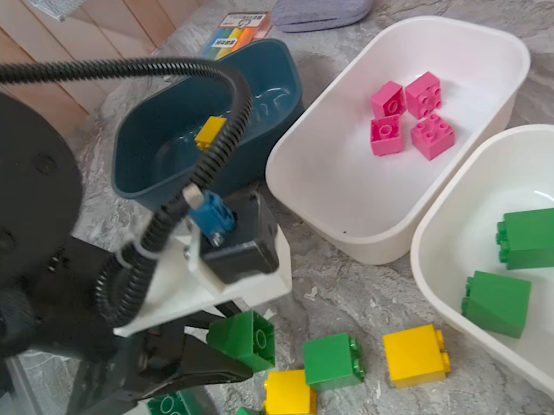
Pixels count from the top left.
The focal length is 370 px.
### What's the grasp width for the yellow cube near x=418, y=361? (in cm) Return JSON.
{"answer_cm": 4.1}

